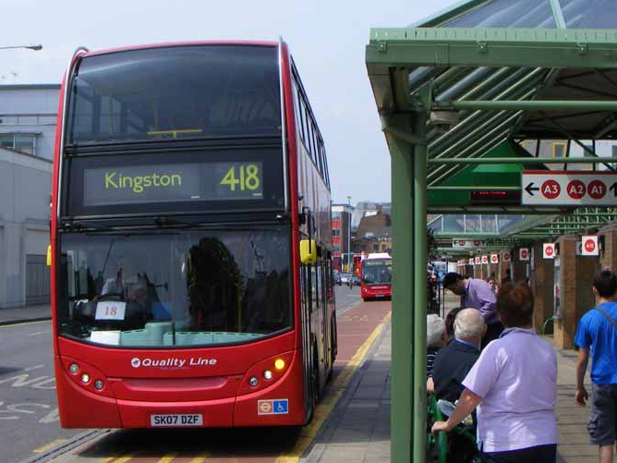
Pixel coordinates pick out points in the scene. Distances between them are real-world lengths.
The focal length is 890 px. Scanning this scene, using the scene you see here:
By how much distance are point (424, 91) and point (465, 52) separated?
0.54m

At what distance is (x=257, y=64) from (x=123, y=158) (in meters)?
1.76

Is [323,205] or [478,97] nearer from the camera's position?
[478,97]

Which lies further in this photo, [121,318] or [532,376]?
[121,318]

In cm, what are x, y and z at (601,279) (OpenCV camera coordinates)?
(233, 38, 706)

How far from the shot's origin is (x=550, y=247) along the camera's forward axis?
22.2 meters

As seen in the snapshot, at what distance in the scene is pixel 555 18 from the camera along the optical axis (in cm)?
636

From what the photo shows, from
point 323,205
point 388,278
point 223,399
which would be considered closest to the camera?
point 223,399

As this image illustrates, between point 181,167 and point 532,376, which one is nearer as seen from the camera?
point 532,376

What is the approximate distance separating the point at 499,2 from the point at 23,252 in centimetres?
3813

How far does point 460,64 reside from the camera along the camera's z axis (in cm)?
572

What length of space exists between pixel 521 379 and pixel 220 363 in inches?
191

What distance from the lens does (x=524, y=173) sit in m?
10.3

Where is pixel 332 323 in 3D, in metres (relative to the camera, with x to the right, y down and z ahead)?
(0.44, 1.67, 16.09)

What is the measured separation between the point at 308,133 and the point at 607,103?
20.4 ft

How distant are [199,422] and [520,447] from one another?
5000 mm

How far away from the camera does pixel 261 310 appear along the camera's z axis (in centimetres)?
920

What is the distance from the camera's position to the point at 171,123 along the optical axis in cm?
945

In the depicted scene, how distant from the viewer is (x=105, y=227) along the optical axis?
932 cm

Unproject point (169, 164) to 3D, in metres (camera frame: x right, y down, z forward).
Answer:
(-1.46, -0.70, 9.35)

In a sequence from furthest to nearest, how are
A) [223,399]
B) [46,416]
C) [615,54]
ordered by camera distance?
[46,416], [223,399], [615,54]

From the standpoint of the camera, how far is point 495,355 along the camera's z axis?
4688 millimetres

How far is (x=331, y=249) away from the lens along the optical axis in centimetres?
1625
